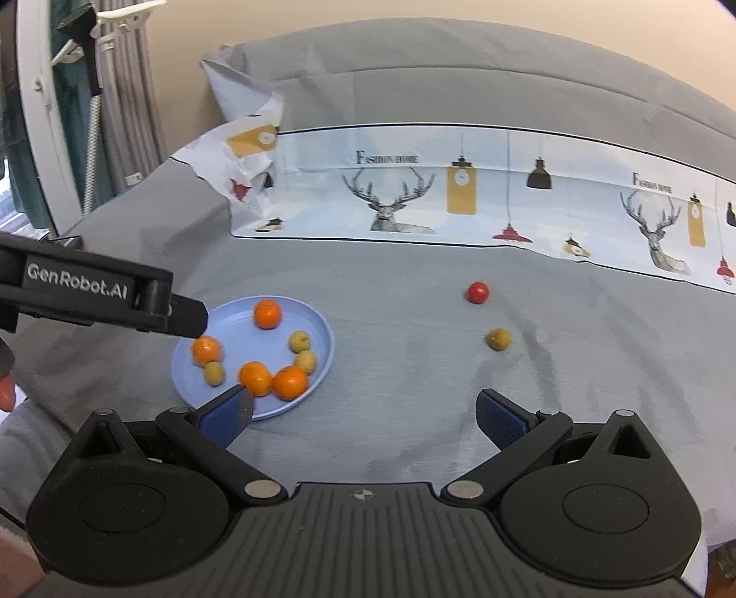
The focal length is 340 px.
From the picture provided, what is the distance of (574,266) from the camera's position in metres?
0.528

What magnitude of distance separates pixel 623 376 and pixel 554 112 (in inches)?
20.63

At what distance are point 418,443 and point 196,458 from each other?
0.277 m

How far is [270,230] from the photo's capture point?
2.183 feet

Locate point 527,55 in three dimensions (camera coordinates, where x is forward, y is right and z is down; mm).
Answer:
(498, 326, -509)

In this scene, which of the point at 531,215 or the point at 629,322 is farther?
the point at 531,215

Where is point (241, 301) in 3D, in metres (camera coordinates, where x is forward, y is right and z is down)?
(0.450, -0.169, -0.010)

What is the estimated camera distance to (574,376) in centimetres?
35.0

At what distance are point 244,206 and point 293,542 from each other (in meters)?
0.706

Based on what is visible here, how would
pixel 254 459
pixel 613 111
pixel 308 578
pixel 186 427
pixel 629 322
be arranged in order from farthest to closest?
1. pixel 613 111
2. pixel 629 322
3. pixel 254 459
4. pixel 186 427
5. pixel 308 578

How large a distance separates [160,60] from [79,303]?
1.172 metres

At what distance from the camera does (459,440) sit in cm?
30.6

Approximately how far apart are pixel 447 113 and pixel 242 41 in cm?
61.5

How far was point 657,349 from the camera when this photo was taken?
0.363 metres

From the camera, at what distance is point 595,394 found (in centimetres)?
32.7

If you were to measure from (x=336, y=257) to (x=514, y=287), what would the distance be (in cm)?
29.2

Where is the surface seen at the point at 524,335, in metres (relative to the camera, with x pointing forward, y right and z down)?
(0.414, 0.206, 0.035)

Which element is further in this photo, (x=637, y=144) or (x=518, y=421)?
(x=637, y=144)

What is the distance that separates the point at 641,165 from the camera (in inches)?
20.58

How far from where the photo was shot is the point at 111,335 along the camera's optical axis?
0.359 metres

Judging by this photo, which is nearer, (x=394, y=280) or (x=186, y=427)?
(x=186, y=427)

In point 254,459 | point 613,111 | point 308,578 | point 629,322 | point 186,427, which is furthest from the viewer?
point 613,111

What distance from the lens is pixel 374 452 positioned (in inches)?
12.02
